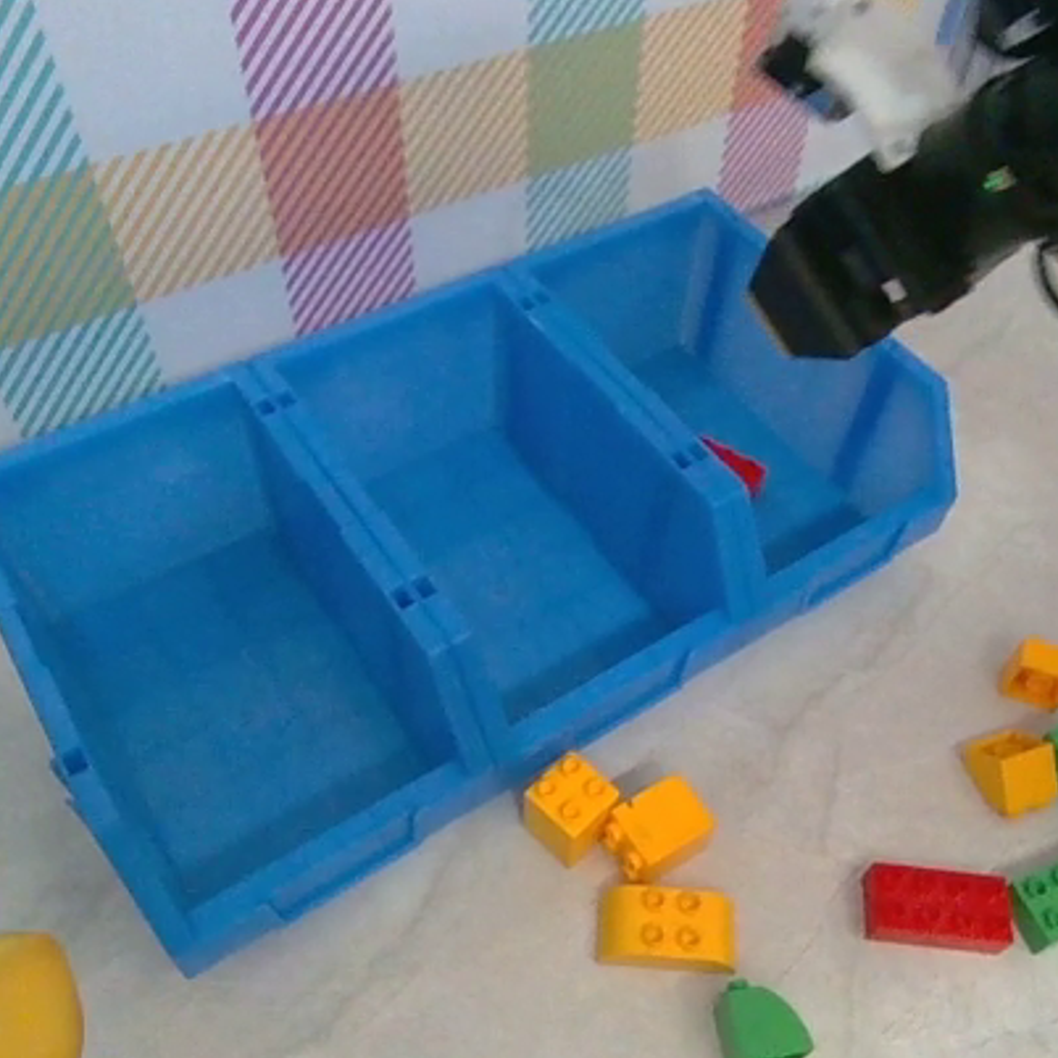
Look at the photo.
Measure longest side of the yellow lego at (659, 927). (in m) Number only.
0.059

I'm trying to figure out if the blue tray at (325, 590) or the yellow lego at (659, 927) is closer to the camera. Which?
yellow lego

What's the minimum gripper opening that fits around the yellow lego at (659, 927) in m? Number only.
0.034

